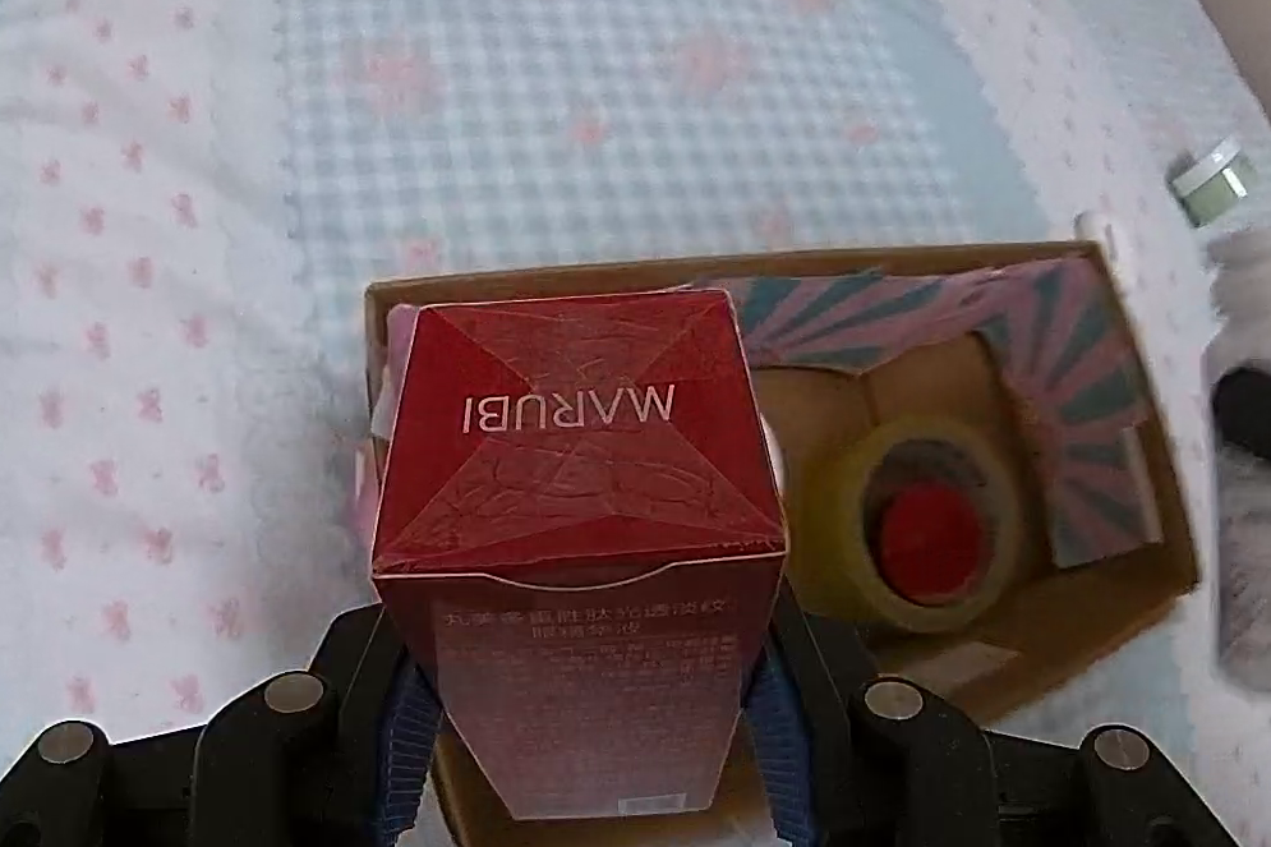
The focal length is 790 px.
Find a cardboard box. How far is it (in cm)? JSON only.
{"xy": [1060, 621], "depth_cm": 28.9}
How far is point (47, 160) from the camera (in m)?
0.316
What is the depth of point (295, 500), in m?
0.296
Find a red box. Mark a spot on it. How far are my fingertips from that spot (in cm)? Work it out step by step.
Where the fingertips would meet: at (592, 576), depth ≈ 13.1 cm
Red box: at (579, 547), depth ≈ 7.9 cm
Ahead = object depth - fingertip depth = 7.9 - 13.1 = -5.2 cm
Right of the fingertips ≈ -0.1 cm
Down from the fingertips ≈ -1.7 cm
Straight-line distance = sqrt(ahead^2 + right^2 + down^2) = sqrt((-5.2)^2 + (-0.1)^2 + (-1.7)^2) = 5.5 cm
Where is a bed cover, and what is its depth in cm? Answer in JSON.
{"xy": [4, 160], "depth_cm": 31.0}
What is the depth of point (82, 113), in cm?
32.9
